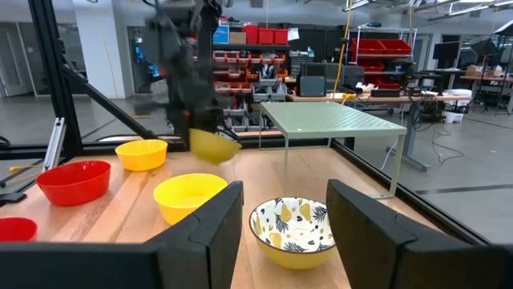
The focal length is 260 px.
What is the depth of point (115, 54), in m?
4.711
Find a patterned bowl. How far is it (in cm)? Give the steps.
Position in the image: (292, 229)
Edge pixels: (283, 198), (301, 269)
Span in the image = sqrt((301 - 283)**2 + (269 - 198)**2) = 73 px
Real span ~ 10.0 cm
Distance from the camera = focal length * real span / span in the image = 260 * 10.0 / 73 = 35.6 cm
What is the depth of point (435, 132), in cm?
405.0
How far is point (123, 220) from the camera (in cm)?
42.0
